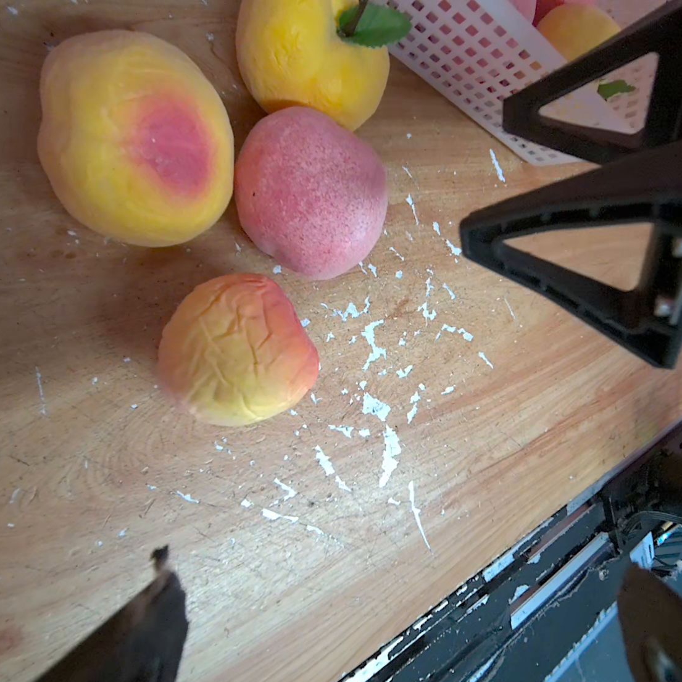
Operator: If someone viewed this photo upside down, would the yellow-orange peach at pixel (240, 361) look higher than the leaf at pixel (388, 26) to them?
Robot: yes
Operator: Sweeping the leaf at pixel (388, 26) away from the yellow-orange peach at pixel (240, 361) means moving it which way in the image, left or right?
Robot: right
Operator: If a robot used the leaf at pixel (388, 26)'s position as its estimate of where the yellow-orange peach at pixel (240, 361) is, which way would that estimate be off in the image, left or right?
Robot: right
